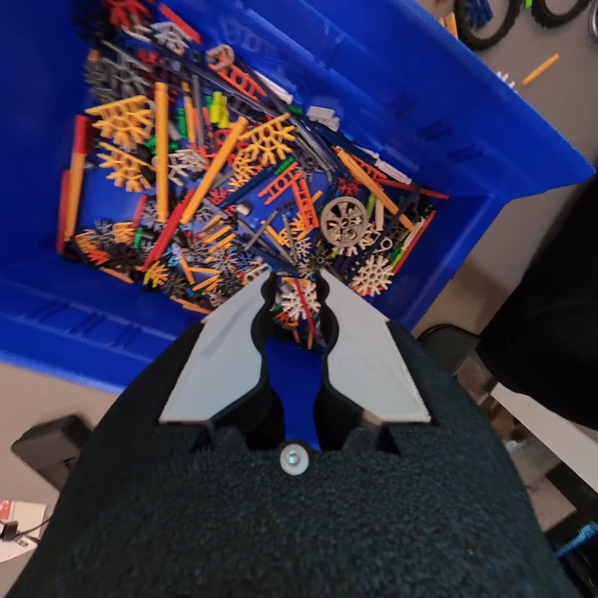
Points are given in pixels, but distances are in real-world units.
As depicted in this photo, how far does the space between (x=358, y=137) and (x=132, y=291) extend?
0.698 feet

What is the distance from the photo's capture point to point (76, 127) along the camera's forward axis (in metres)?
0.169

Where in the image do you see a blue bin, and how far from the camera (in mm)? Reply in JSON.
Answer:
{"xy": [420, 106], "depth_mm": 129}

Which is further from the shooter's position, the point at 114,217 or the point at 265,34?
the point at 114,217

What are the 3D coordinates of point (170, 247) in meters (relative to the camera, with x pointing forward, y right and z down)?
(0.206, -0.105, -0.042)

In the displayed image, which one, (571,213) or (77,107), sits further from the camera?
(571,213)

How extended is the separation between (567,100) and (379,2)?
0.218m

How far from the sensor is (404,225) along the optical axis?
0.209 meters

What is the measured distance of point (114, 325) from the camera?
17.0cm

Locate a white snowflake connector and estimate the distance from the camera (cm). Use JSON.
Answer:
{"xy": [299, 301], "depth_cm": 22.7}

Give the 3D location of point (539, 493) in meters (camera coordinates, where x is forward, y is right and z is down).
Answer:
(1.849, 1.771, 1.431)

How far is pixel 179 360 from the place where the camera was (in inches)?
3.09

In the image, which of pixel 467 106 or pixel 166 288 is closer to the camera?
pixel 467 106

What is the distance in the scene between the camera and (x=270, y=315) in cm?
23.2

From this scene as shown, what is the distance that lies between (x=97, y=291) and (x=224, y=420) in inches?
7.25

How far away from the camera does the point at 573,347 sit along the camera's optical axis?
0.211 m

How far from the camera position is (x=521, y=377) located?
29.1 centimetres

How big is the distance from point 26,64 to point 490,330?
0.424 meters

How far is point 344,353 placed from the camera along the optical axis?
8.1 centimetres

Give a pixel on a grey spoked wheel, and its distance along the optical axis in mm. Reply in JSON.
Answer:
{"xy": [344, 221], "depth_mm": 204}
